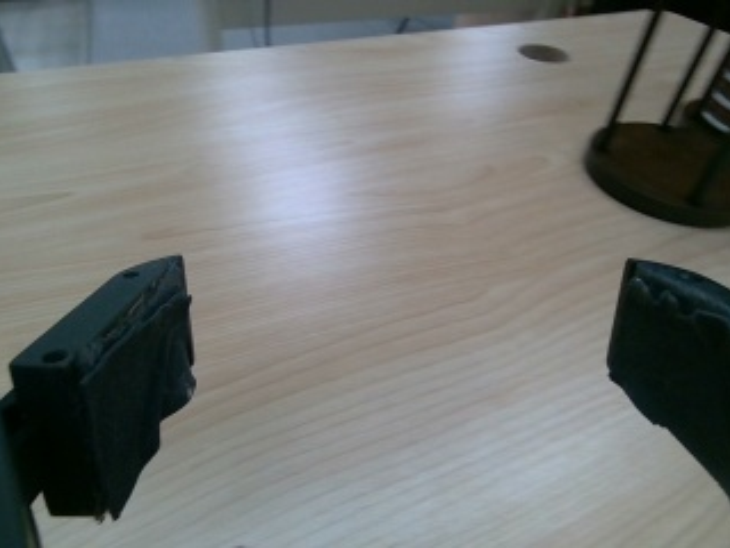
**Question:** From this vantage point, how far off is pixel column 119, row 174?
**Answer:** 29.4cm

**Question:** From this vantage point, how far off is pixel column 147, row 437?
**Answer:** 7.8cm

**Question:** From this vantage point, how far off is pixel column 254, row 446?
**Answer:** 17.6cm

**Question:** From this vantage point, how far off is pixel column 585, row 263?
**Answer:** 26.0cm

